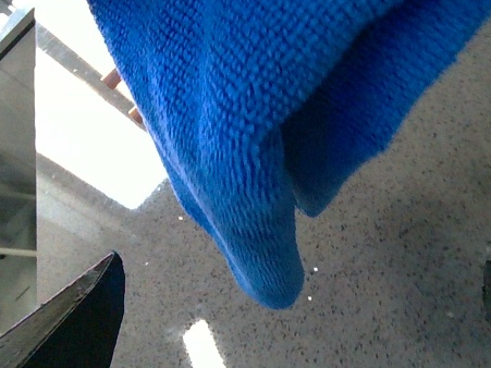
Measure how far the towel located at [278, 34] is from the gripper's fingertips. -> Distance is 5.3cm.
